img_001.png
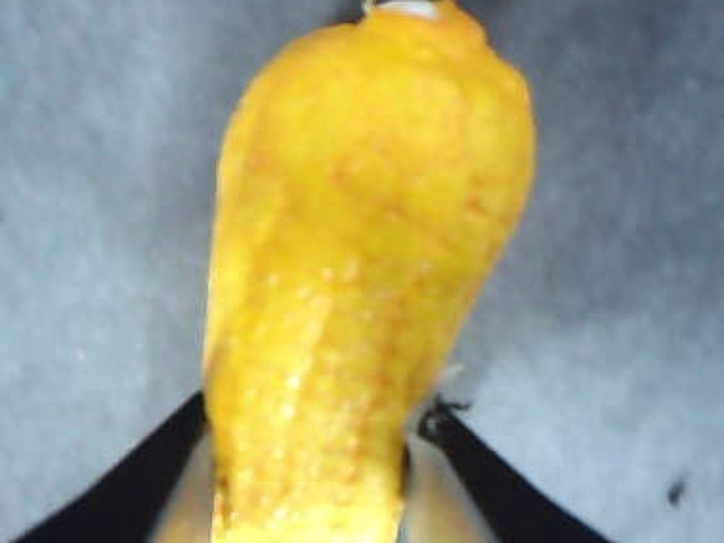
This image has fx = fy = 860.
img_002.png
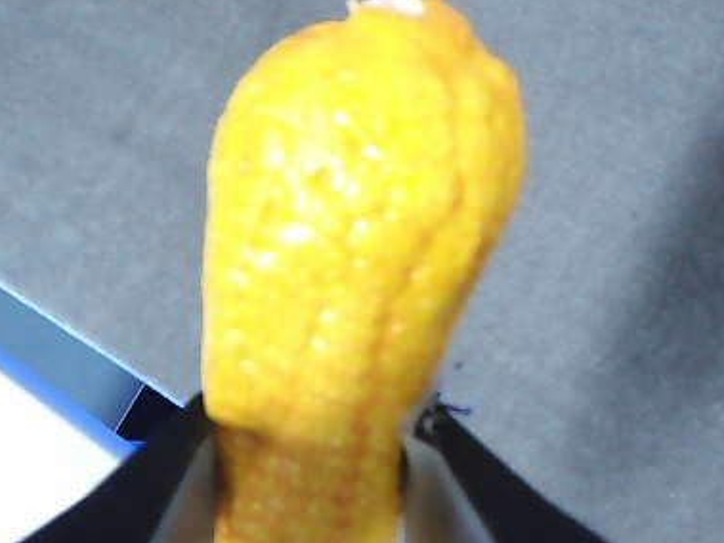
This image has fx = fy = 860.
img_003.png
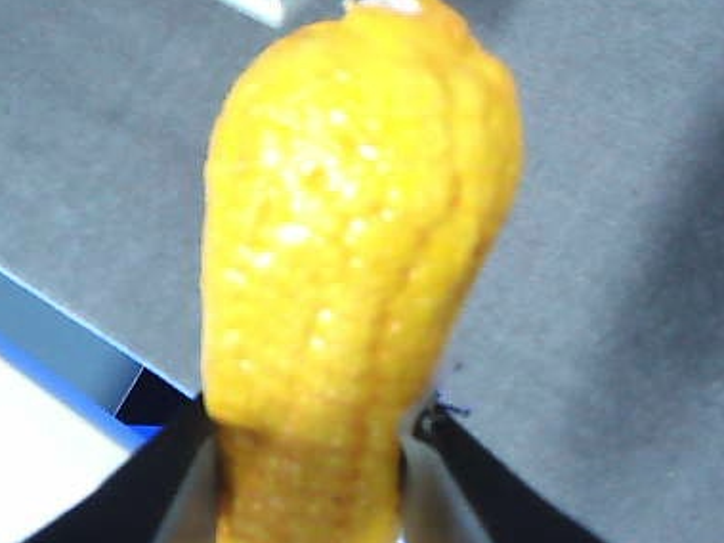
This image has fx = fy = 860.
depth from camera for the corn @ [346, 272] roughly 0.102 m
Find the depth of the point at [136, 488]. roughly 0.096 m
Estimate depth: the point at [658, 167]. roughly 0.307 m
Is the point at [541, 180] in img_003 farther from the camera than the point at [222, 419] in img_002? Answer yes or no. yes
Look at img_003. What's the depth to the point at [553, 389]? roughly 0.309 m
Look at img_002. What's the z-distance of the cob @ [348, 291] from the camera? roughly 0.104 m
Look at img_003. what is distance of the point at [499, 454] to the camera roughly 0.311 m
